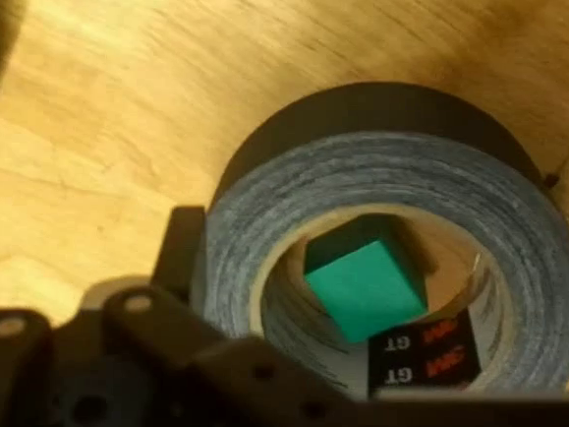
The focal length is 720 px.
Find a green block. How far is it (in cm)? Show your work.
Position in the image: (366, 282)
Opposite edges: (320, 300), (410, 256)
Apparent span = √((410 - 320)² + (300 - 256)²) = 100 px
Physical span ≈ 3.6 cm
Depth = focal length × physical span / apparent span = 720 × 3.6 / 100 = 25.9 cm
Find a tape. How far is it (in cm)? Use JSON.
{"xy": [378, 145], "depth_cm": 20.8}
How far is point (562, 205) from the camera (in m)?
0.260
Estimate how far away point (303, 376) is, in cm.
9.1
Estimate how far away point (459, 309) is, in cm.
27.0
